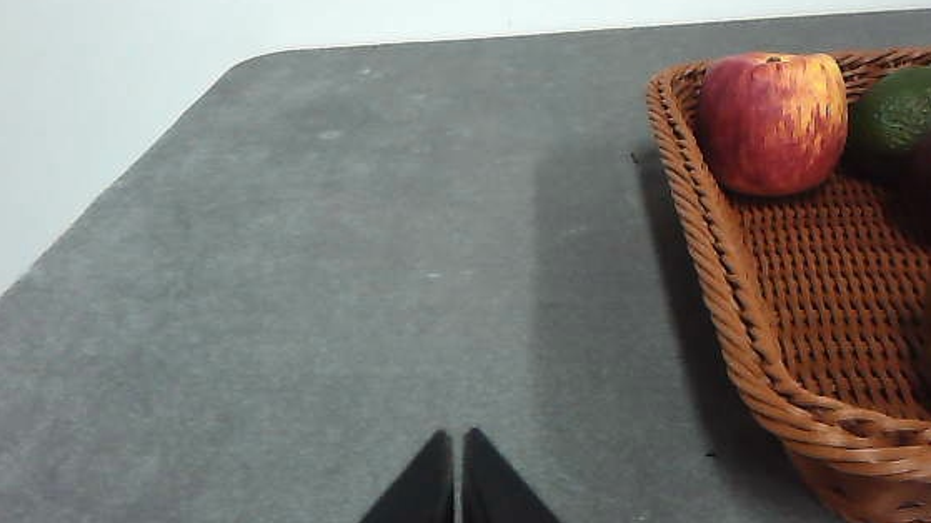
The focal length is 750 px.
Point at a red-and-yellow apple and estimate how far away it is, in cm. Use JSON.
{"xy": [770, 107], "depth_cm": 35.4}
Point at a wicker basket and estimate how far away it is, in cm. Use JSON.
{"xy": [810, 277], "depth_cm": 33.2}
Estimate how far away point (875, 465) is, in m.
0.191
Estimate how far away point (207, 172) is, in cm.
51.2
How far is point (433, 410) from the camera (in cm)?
29.9
